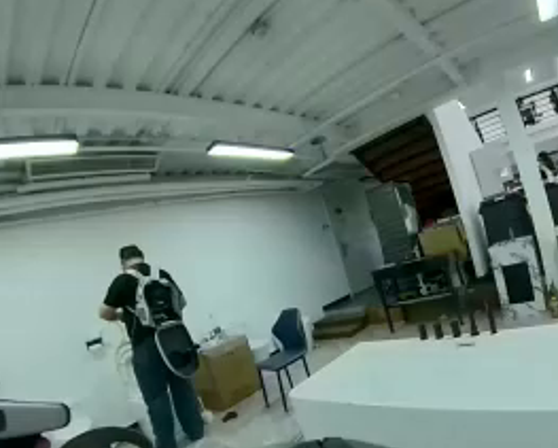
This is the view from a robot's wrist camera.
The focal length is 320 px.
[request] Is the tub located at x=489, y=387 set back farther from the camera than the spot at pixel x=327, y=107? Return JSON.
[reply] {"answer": false}
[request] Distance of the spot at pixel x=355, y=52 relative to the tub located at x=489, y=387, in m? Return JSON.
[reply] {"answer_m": 2.85}
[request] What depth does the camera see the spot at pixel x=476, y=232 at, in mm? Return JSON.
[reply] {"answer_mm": 3759}
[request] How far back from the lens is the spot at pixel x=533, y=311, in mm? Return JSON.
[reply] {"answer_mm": 2545}
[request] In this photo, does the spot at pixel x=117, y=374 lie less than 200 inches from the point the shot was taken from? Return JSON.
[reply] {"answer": true}
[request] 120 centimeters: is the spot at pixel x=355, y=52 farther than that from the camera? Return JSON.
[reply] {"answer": true}
